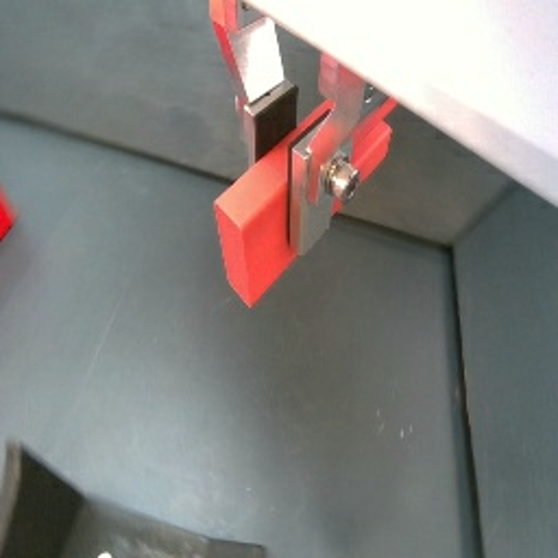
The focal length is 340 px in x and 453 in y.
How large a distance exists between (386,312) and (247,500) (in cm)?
14.6

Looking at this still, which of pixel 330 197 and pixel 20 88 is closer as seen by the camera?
pixel 330 197

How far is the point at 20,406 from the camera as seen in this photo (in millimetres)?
209

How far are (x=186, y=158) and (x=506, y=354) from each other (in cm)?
27.5

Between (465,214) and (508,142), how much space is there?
25.4 cm

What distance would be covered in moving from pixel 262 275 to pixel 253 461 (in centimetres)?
10.8

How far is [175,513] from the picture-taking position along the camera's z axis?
7.50 inches

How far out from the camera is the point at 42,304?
0.24 m

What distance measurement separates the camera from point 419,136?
10.95 inches

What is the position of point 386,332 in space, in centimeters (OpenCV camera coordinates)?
(8.6, 3.0, 25.6)

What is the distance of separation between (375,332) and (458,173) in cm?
12.5

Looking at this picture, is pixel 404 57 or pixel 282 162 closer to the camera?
pixel 404 57

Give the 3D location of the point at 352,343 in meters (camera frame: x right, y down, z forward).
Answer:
(0.058, 0.035, 0.249)

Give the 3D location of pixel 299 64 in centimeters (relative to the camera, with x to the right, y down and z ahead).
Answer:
(2.2, -13.4, 28.0)

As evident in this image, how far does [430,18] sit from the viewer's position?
63 millimetres

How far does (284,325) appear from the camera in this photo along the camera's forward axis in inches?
9.89

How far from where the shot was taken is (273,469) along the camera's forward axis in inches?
8.10

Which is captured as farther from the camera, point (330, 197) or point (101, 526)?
point (101, 526)

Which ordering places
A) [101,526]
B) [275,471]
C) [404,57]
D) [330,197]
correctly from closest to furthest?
[404,57] < [330,197] < [101,526] < [275,471]

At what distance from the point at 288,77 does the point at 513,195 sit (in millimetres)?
197

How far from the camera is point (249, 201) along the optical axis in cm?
12.7

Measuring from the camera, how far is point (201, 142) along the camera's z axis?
0.30 meters

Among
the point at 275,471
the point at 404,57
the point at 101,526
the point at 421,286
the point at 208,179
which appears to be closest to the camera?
the point at 404,57
